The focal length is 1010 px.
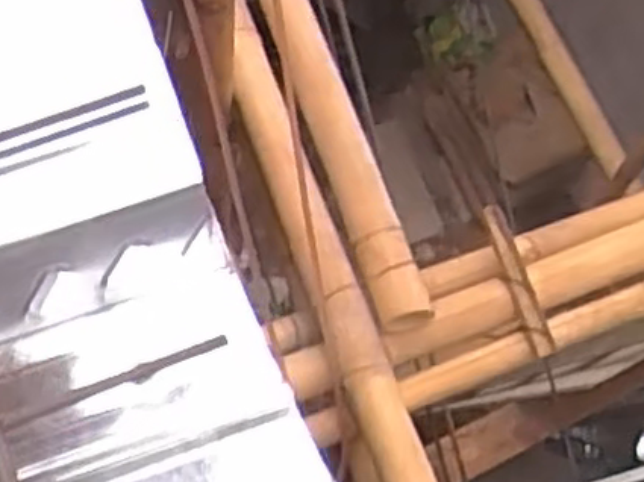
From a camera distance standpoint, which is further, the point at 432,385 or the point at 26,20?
the point at 432,385

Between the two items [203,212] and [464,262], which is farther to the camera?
[464,262]

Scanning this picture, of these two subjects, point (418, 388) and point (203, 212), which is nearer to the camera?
point (203, 212)

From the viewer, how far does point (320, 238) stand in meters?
1.55

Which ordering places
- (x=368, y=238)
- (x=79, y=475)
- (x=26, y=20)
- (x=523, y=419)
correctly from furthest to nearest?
(x=523, y=419)
(x=368, y=238)
(x=26, y=20)
(x=79, y=475)

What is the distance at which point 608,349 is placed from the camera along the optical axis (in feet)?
8.08

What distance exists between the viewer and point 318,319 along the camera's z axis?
1559 mm

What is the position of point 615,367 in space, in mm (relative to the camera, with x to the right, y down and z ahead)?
(709, 307, 2494)

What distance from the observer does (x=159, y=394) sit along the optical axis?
21.45 inches

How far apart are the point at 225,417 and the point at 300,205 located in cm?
107.2

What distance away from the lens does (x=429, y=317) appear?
1561mm

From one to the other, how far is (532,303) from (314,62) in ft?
1.76

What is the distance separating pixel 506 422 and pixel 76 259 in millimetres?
2389

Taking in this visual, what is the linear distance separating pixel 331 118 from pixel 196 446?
1160 mm

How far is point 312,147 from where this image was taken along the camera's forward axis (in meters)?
1.66

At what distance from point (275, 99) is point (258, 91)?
0.03 metres

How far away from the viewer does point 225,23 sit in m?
1.43

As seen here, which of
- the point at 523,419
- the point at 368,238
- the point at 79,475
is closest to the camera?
the point at 79,475

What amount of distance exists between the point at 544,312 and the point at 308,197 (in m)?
0.41

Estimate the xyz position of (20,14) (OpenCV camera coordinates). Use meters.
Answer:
(-0.186, -0.140, 0.609)

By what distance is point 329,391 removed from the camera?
1.55m

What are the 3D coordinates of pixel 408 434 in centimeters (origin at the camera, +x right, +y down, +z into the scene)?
(12.6, 28.3, 148.3)

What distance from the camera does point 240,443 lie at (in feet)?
1.77
